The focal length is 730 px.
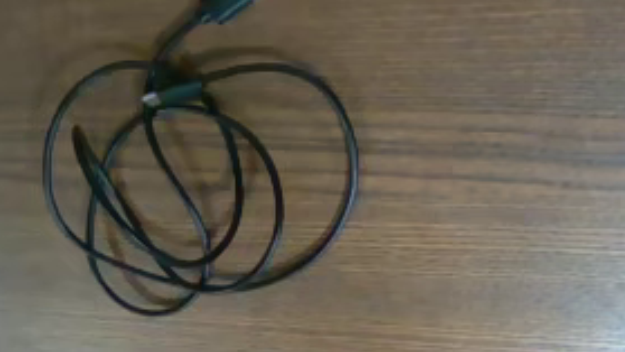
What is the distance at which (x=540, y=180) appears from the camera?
30.8 cm

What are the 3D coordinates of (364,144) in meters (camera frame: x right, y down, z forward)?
(0.021, -0.013, 0.315)

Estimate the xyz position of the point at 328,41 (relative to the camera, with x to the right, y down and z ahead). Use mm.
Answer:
(6, -54, 307)

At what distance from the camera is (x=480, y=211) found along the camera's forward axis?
315 mm

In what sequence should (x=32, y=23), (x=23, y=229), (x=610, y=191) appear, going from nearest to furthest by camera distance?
(x=610, y=191)
(x=32, y=23)
(x=23, y=229)

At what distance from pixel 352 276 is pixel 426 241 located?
0.121ft

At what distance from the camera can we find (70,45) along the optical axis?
32.5 centimetres

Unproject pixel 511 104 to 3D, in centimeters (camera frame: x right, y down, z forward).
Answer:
(7.8, -2.8, 30.2)

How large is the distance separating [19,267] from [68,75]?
0.105 meters

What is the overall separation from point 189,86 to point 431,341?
157 millimetres

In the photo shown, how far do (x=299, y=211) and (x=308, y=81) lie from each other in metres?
0.057

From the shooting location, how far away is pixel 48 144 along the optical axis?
1.066 ft

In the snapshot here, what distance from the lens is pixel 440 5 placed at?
29.8cm

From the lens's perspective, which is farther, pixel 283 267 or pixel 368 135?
pixel 283 267

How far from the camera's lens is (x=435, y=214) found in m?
0.318

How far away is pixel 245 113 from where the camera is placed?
0.320 meters

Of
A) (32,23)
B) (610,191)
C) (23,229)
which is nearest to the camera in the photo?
(610,191)

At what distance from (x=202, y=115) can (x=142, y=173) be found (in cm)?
4.2

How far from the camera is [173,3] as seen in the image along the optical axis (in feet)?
1.028

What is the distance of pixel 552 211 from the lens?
1.018 feet

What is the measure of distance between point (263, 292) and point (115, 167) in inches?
3.59

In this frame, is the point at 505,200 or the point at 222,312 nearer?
the point at 505,200
